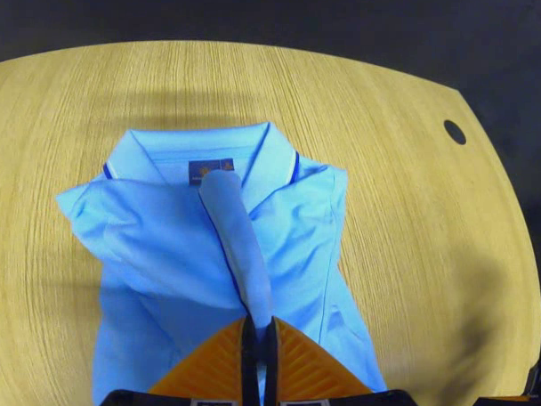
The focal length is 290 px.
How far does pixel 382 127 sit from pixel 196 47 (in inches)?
10.57

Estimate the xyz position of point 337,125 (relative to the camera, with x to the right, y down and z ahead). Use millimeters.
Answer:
(76, -99, 304)

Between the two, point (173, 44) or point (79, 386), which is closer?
point (79, 386)

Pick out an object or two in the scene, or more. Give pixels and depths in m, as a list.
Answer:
- flat smooth collar (203, 152): 0.256 m
- blue polo shirt (154, 257): 0.195 m

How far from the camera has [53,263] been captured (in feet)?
0.587

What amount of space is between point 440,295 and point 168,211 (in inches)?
11.00

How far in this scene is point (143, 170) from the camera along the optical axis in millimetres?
230

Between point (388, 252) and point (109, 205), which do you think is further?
point (388, 252)

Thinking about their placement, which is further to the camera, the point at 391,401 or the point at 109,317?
the point at 109,317

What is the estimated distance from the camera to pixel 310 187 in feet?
0.836

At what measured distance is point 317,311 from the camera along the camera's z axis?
0.656 ft

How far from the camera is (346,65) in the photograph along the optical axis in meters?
0.365

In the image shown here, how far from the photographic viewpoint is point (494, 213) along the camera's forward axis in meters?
0.309

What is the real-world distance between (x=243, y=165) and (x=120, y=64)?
0.231 metres

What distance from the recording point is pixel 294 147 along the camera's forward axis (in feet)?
0.906

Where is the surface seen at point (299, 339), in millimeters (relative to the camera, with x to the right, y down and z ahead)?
(14, 73, 120)

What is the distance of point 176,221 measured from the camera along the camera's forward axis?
0.210 m

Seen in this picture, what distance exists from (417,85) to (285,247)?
0.393 meters
